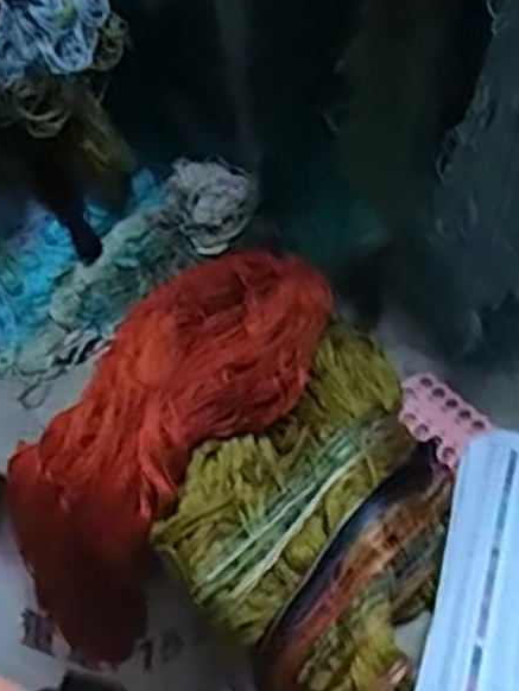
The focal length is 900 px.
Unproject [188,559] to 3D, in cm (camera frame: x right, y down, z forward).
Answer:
(-5.3, 16.1, 69.0)

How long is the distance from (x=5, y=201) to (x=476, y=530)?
1.595 ft

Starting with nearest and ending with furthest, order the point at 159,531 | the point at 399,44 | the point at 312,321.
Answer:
1. the point at 399,44
2. the point at 159,531
3. the point at 312,321

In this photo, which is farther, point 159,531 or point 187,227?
point 187,227

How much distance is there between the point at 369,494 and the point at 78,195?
371 millimetres

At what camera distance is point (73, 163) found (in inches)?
31.01

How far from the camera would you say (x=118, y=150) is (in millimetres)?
796

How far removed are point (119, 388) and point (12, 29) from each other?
0.291 m

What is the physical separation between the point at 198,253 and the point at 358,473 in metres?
0.271

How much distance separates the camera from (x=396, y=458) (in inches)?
28.48

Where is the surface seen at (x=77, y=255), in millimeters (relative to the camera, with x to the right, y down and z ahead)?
(-165, -82, 835)

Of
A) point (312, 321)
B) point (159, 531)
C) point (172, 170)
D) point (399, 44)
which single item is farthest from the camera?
point (172, 170)

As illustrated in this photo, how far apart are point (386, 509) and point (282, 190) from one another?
0.335m

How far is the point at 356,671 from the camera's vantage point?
653mm

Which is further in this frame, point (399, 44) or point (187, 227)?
point (187, 227)

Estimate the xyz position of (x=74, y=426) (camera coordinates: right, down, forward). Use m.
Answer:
(-0.147, 0.064, 0.733)

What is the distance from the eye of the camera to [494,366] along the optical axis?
32.44 inches

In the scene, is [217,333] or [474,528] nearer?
[474,528]

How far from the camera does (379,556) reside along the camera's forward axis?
2.169ft

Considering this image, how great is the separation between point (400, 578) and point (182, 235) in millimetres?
374

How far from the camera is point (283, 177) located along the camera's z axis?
2.807ft

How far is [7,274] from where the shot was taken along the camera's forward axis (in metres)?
0.826

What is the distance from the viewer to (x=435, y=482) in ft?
2.395
